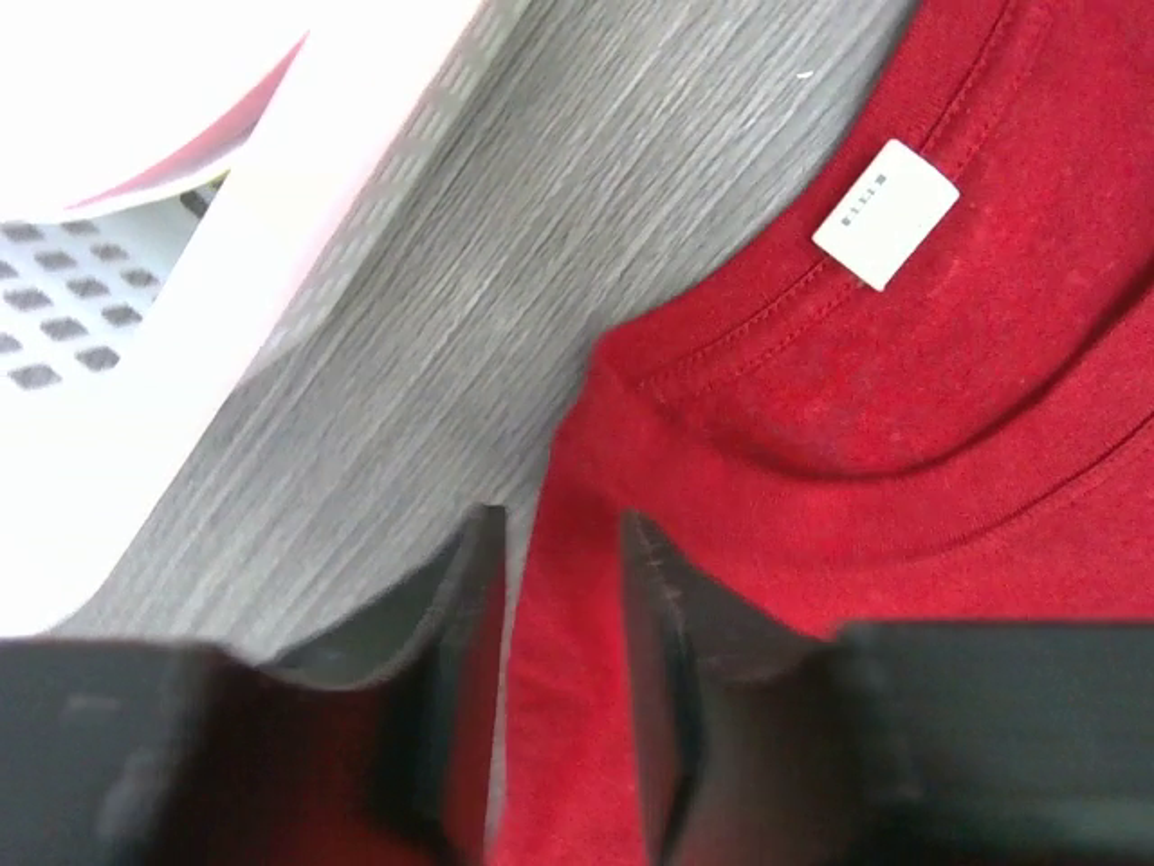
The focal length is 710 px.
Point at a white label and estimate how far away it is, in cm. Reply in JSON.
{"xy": [904, 197], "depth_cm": 15.3}
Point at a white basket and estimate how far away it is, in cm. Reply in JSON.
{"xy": [98, 296], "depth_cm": 15.6}
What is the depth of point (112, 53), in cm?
10.3
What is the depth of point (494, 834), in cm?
20.4
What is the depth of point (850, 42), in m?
0.154
